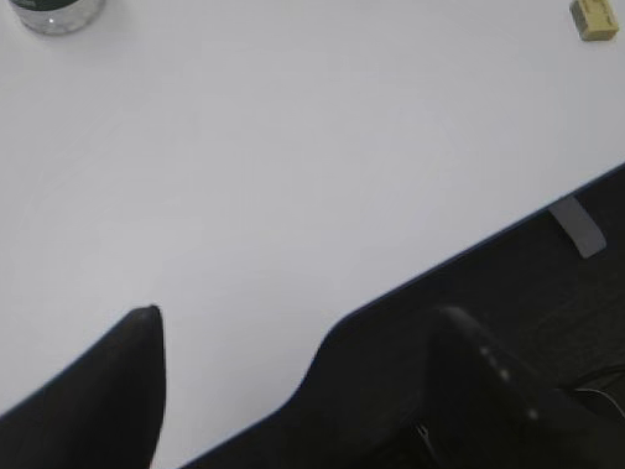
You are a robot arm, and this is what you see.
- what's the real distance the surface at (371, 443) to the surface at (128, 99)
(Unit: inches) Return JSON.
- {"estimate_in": 32.3}
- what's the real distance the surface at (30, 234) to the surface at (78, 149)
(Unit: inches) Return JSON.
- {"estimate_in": 2.3}
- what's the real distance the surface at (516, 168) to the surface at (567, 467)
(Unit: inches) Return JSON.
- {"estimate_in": 12.8}
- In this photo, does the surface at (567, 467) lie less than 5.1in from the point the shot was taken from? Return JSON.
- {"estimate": true}
